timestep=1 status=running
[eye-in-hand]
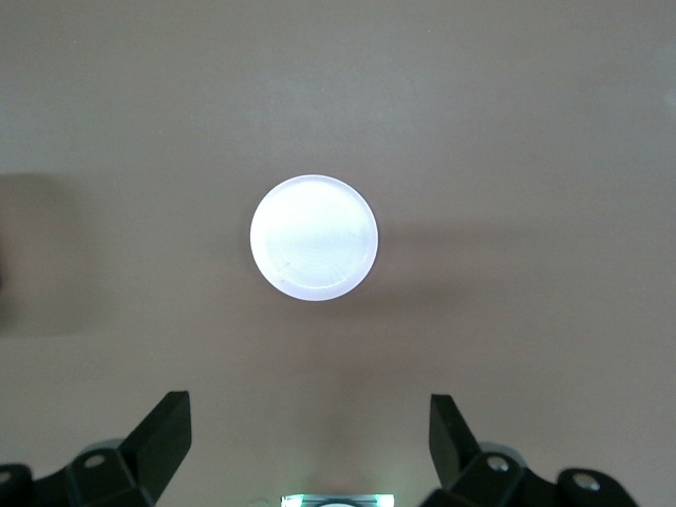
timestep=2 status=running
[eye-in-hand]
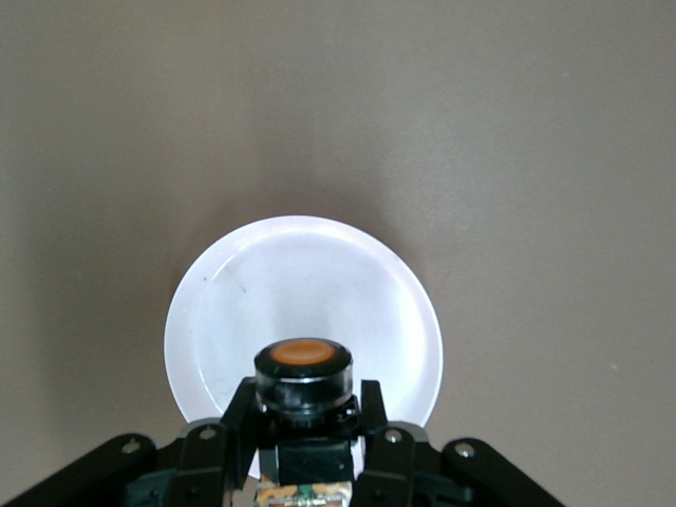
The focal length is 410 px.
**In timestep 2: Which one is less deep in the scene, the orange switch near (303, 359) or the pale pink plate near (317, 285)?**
the orange switch

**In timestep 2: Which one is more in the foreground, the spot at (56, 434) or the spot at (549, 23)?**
the spot at (549, 23)

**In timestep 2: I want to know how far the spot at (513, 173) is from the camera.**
approximately 10.3 inches

